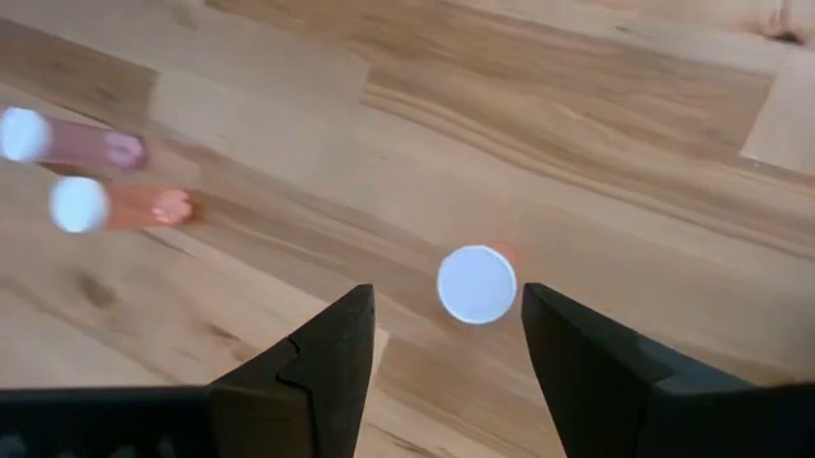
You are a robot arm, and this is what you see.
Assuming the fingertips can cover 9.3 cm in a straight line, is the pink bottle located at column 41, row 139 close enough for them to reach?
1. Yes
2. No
2
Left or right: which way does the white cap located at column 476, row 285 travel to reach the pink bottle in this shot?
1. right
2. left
2
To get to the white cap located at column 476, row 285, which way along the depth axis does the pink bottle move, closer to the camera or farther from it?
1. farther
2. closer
2
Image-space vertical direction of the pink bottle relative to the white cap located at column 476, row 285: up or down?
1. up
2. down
1
